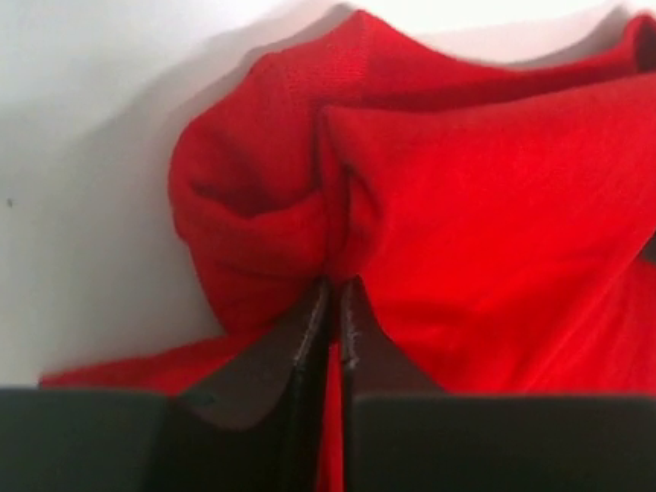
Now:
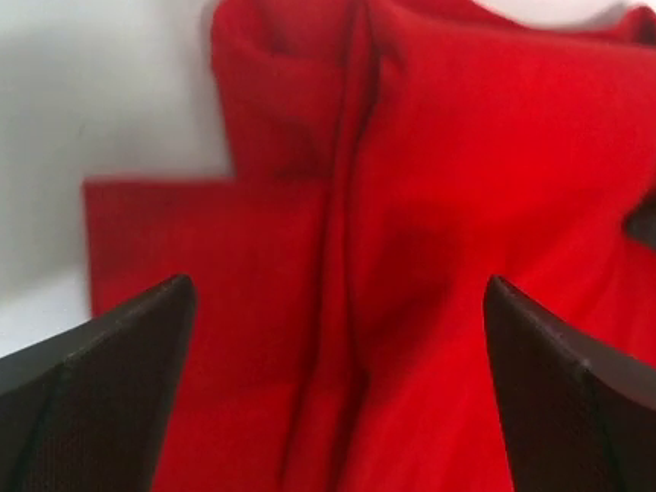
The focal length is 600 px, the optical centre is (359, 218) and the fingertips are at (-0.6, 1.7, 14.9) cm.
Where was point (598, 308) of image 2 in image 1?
[616, 346]
